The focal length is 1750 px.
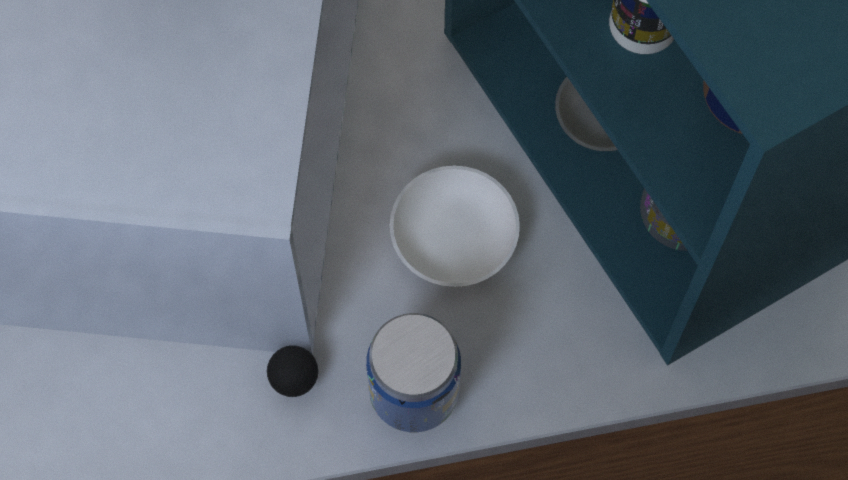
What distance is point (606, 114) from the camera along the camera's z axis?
121.4cm

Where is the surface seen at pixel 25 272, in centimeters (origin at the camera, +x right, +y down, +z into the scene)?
(-28.6, 2.3, 125.4)

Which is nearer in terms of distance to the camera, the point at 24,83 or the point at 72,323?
the point at 24,83

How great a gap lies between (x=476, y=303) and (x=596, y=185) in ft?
0.453

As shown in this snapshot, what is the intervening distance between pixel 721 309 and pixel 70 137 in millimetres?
490

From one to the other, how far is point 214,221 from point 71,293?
201 millimetres

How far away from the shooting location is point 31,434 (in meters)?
1.351

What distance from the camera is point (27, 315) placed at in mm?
1352

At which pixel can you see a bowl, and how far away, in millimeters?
(454, 226), 1408 millimeters

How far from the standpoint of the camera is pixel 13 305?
1.331 metres

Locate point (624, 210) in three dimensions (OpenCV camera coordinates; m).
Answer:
(0.161, -0.024, 1.406)

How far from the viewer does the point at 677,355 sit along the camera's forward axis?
4.453ft

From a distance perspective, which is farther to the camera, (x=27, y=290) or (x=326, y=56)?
(x=326, y=56)

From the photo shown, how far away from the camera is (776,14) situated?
101.4 centimetres

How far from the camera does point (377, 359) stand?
4.174 feet

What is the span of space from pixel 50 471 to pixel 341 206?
0.310 m

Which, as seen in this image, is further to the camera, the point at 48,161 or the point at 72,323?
the point at 72,323

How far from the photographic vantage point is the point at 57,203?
3.753 ft
